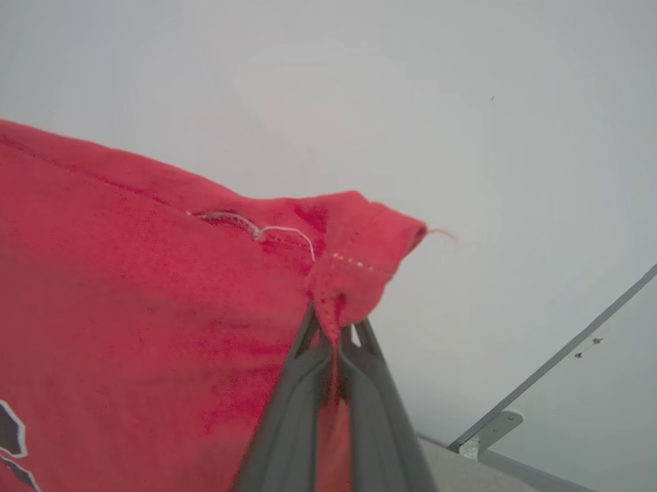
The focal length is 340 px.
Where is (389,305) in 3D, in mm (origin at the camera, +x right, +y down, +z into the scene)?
(84, 83, 468)

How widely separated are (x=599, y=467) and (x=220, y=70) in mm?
889

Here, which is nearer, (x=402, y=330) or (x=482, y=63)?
(x=482, y=63)

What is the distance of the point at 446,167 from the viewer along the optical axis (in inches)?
13.77

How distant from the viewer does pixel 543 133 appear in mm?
324

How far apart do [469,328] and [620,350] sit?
0.23 metres

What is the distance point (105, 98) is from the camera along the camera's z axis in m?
0.38

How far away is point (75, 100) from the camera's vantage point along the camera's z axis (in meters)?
0.39

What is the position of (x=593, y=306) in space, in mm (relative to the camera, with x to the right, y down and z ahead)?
(321, 73, 404)

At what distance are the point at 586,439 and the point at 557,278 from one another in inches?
15.96

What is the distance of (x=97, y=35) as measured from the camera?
0.34 m

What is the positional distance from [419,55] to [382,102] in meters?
0.05

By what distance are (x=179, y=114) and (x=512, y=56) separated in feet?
1.12

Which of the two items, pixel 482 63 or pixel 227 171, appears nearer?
pixel 482 63

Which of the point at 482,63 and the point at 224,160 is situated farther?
the point at 224,160

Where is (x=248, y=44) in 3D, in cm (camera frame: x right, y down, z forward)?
(-7.8, -20.0, 33.1)

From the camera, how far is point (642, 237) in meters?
0.35

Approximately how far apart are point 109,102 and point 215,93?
0.14 meters

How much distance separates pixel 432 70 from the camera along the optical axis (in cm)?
31.8

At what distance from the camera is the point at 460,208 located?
36.8cm

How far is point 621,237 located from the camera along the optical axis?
0.35 m
